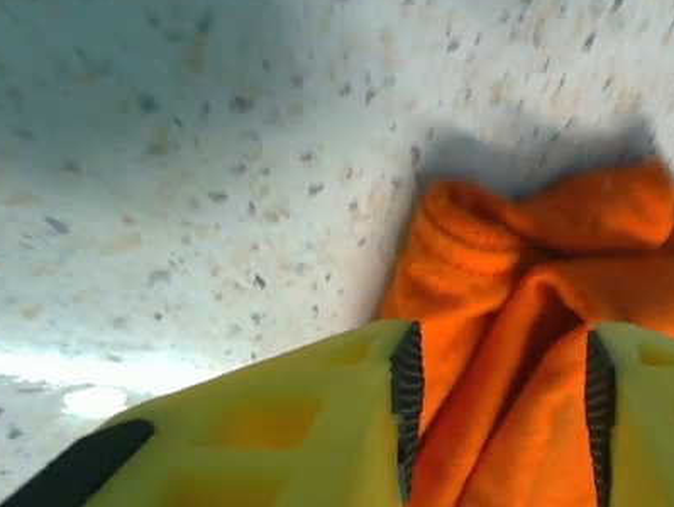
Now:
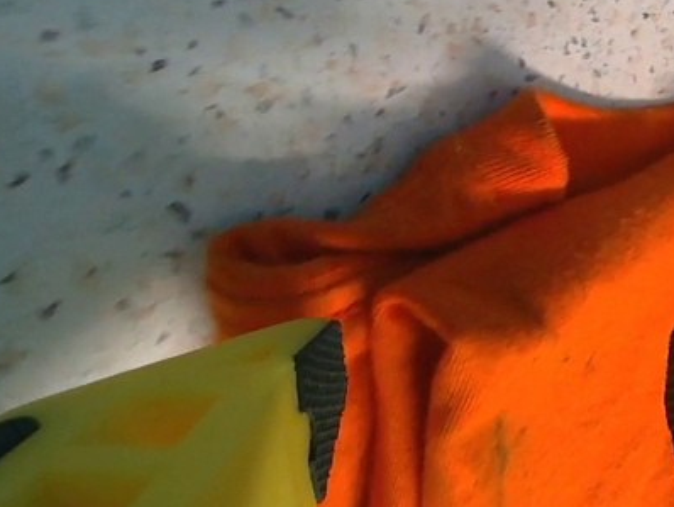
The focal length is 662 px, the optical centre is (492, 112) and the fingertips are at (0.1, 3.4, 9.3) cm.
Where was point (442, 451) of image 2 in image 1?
[539, 404]
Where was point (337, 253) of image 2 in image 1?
[508, 227]
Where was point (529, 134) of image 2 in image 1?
[656, 194]
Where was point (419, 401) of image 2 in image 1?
[524, 364]
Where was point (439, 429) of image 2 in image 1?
[544, 386]
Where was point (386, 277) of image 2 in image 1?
[531, 260]
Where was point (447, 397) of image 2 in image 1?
[561, 364]
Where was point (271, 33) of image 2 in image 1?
[522, 52]
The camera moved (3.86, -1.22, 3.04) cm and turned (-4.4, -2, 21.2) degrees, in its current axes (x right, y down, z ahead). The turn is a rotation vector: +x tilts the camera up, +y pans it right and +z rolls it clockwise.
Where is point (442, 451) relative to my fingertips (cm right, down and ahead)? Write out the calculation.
In image 1: (539, 404)
Lens distortion: small
Corrected for the turn = (539, 404) rotated by (4.4, 2, -21.2) degrees = (651, 308)
Shift in x = 651 - 442 = 209 px
Pixels from centre = 651 - 492 = 159 px
Depth = (focal length · move right - pixels from centre · move ahead) / shift = (662 · 3.86 - 159 · 3.04) / 209 = (2555.32 - 483.36) / 209 = 2071.96 / 209 = 9.9 cm
Right of the camera = (x - centre x) · depth / focal length = (442 - 492) · 9.9 / 662 = -0.7 cm
Down from the camera = (y - centre y) · depth / focal length = (451 - 112) · 9.9 / 662 = 5.1 cm
Offset = (right, down, depth) - fingertips = (-0.7, 5.1, 9.9) - (0.1, 3.4, 9.3) = (-0.8, 1.7, 0.6) cm
Between the fingers? no
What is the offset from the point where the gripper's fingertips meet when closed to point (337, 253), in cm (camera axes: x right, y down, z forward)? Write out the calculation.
In image 1: (508, 227)
Lens distortion: small
Corrected for the turn = (508, 227) rotated by (4.4, 2, -21.2) degrees = (561, 159)
Shift in x = 561 - 337 = 224 px
Pixels from centre = 561 - 492 = 69 px
Depth = (focal length · move right - pixels from centre · move ahead) / shift = (662 · 3.86 - 69 · 3.04) / 224 = (2555.32 - 209.76) / 224 = 2345.56 / 224 = 10.5 cm
Right of the camera = (x - centre x) · depth / focal length = (337 - 492) · 10.5 / 662 = -2.5 cm
Down from the camera = (y - centre y) · depth / focal length = (253 - 112) · 10.5 / 662 = 2.2 cm
Offset = (right, down, depth) - fingertips = (-2.5, 2.2, 10.5) - (0.1, 3.4, 9.3) = (-2.6, -1.2, 1.2) cm
Between the fingers? no
